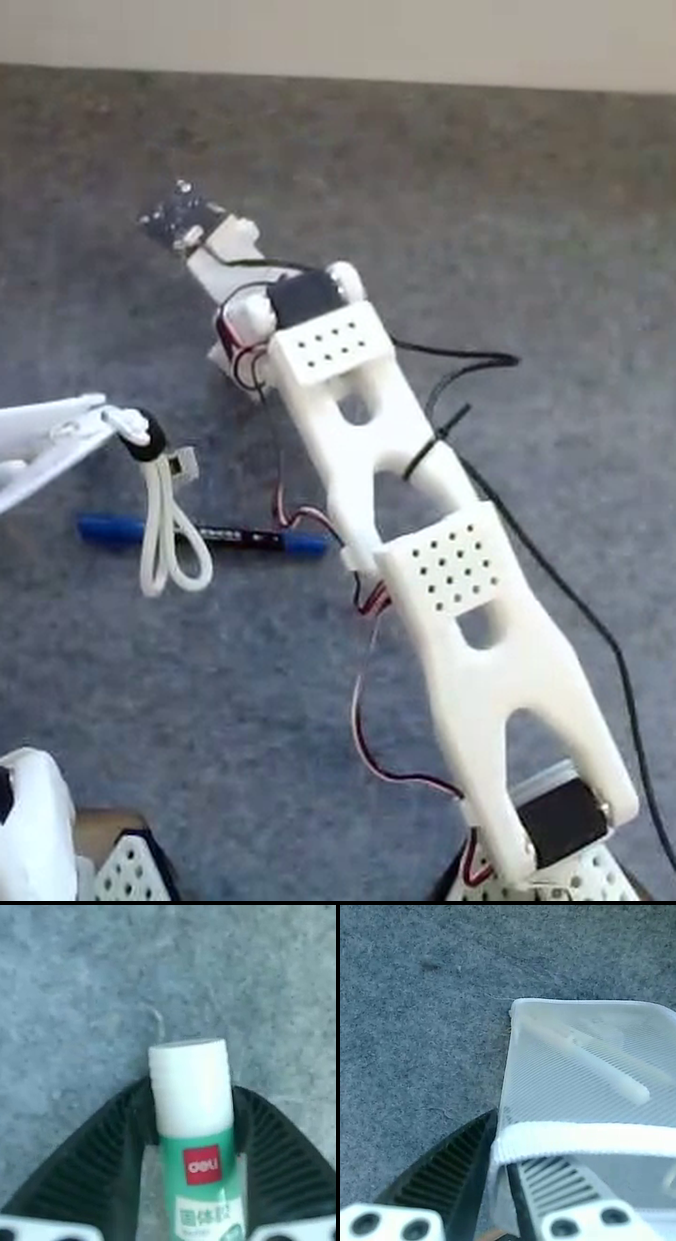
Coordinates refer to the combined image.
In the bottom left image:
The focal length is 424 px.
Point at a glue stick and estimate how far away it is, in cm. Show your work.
Position in the image: (190, 1071)
Edges: (161, 1146), (233, 1138)
Apparent size = sqrt((233 - 161)^2 + (1146 - 1138)^2) = 72 px
Real size: about 2.0 cm
Distance = focal length * real size / apparent size = 424 * 2.0 / 72 = 11.8 cm
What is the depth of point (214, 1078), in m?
0.118
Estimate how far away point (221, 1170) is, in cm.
11.8
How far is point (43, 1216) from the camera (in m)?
0.082
